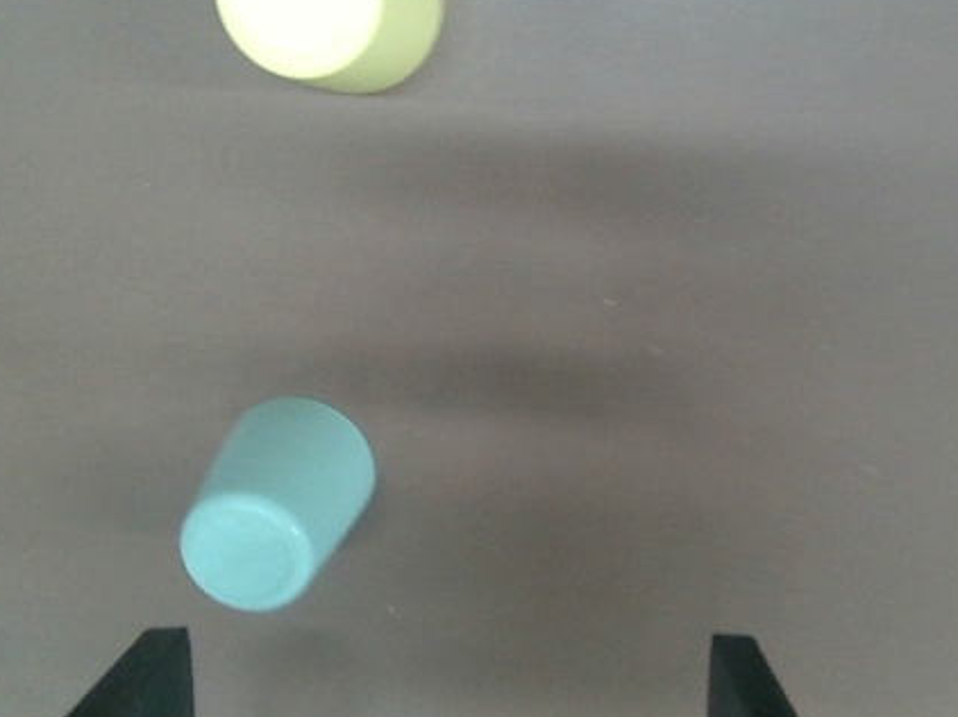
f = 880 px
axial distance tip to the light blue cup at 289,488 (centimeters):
20.5
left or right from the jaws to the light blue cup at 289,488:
left
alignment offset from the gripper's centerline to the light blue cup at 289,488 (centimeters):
left 8.4, down 2.9
